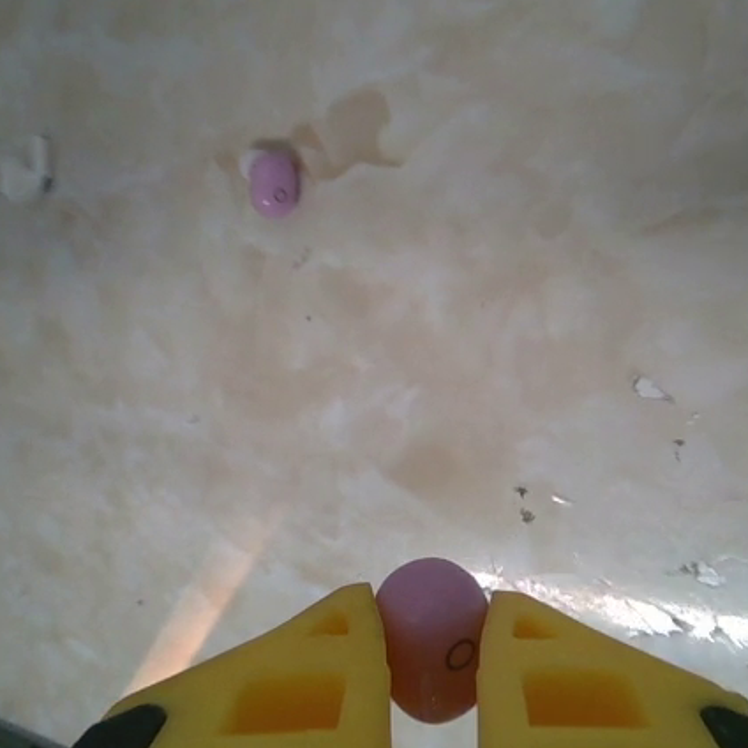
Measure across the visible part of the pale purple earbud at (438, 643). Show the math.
Actual size ~ 2.0 cm
Edge pixels: (425, 558), (451, 720)
Apparent size = sqrt((451 - 425)**2 + (720 - 558)**2) = 164 px
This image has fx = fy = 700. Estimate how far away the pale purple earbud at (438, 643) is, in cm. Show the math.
Distance from the camera = focal length * actual size / apparent size = 700 * 2.0 / 164 = 8.5 cm
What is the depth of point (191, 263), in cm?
27.2
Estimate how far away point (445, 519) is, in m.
0.23
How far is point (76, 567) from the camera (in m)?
0.33
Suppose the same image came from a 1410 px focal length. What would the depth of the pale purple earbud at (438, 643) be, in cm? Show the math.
Distance from the camera = focal length * actual size / apparent size = 1410 * 2.0 / 164 = 17.2 cm
